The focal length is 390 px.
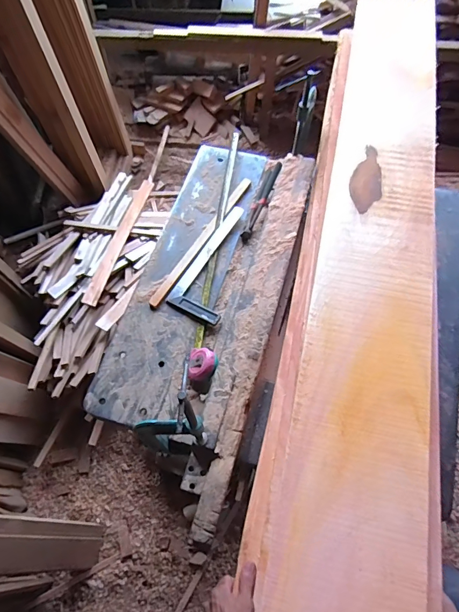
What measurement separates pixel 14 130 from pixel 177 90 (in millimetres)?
931

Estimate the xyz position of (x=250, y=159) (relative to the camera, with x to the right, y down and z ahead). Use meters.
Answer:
(0.055, -0.383, 1.109)

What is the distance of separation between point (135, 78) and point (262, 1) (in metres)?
0.945

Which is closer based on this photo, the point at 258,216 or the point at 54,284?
the point at 258,216

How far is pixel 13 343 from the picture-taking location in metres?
1.195

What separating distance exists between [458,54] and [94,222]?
176.0 cm

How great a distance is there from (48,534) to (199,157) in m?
1.157

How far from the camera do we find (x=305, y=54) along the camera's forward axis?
1.863 metres

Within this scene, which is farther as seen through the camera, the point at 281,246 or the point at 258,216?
the point at 258,216

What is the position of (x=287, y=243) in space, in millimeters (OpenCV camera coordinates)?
(126, -131, 886)

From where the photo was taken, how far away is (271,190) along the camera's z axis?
3.280 ft

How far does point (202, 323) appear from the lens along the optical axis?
0.852 metres

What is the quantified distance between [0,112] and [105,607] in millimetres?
1742

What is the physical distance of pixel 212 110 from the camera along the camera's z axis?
219.6 cm

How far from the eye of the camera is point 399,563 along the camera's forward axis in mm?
467

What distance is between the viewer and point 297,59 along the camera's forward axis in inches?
74.47

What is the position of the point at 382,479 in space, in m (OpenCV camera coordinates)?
(0.210, 0.241, 0.524)

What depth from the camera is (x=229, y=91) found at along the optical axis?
215.2 centimetres

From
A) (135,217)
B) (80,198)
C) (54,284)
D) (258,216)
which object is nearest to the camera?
(258,216)

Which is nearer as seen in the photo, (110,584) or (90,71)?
(110,584)

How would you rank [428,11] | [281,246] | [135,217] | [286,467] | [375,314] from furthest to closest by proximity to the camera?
[135,217] → [428,11] → [281,246] → [375,314] → [286,467]

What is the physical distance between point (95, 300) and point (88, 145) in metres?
0.782

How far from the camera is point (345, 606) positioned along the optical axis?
17.47 inches
